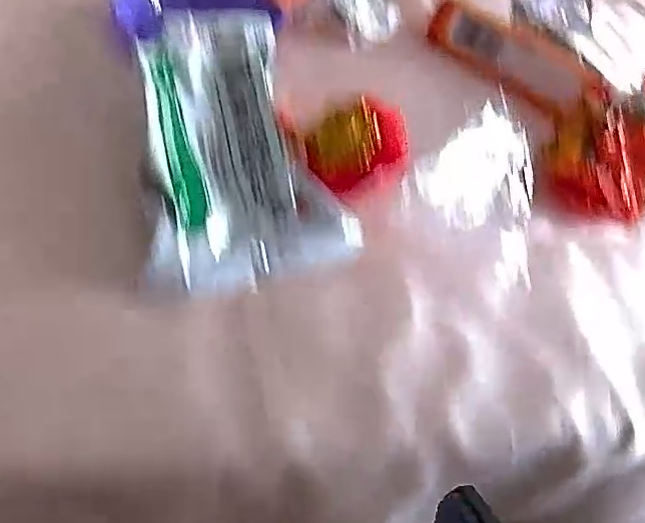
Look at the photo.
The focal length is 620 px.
Query: Could you tell me how far apart the spot at (x=108, y=314) and the spot at (x=270, y=401) really are? I need it in inches. Tell me briefly.
Result: roughly 2.0 in
Query: How do the spot at (x=277, y=241) and the spot at (x=624, y=171) compare, which is closer to the camera? Tell me briefly.
Result: The spot at (x=277, y=241) is closest.
Query: what depth is the spot at (x=270, y=401) at
I need it in inches. Tell me briefly.
Result: Estimated at 6.4 in.
Query: How much distance lies between the spot at (x=636, y=216) and the spot at (x=372, y=495), point to point? I need it in inches. Tell me briefly.
Result: Just about 6.7 in.
Query: Estimate depth: the spot at (x=636, y=216). I need it in inches. Tell me briefly.
Result: 9.7 in.
